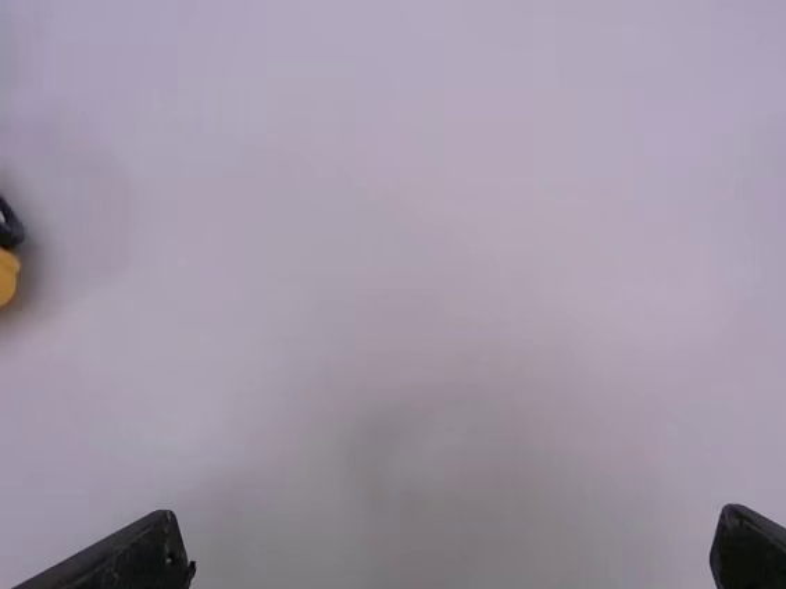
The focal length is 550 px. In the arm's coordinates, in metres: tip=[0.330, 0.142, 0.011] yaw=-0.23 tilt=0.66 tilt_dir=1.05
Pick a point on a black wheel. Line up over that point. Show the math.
Black wheel: at (10, 228)
Spot straight below the gripper: (409, 505)
Gap right in the image ≈ -0.093 m
Gap up in the image ≈ 0.064 m
Image right, in the arm's axes = (cos(yaw), sin(yaw)) = (cos(-0.23), sin(-0.23)) = (0.974, -0.228)
Image up, in the arm's axes = (-sin(yaw), cos(yaw)) = (0.228, 0.974)
Move = gap right · image right + gap up · image up = -0.093 · (0.974, -0.228) + 0.064 · (0.228, 0.974) = (-0.076, 0.084) m
Target = tip + move = (0.330, 0.142) + (-0.076, 0.084) = (0.254, 0.226) m
Length of the move = √((-0.076)² + 0.084²) = 0.113 m
Lined up before the move (within 0.02 m)? 0.113 ≥ 0.02, so no
